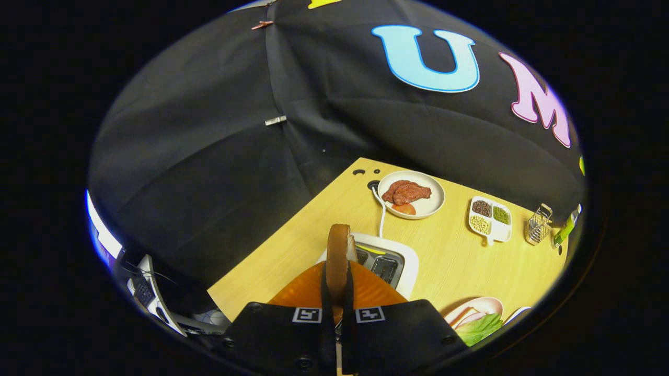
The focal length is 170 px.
In this picture, how far from the camera is the light wood-grain tabletop at (292, 250)? I need it in cm. Not visible? Then just say "null". -> 39.6 cm
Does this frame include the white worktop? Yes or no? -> No
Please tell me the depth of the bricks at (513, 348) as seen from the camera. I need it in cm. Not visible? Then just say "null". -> null
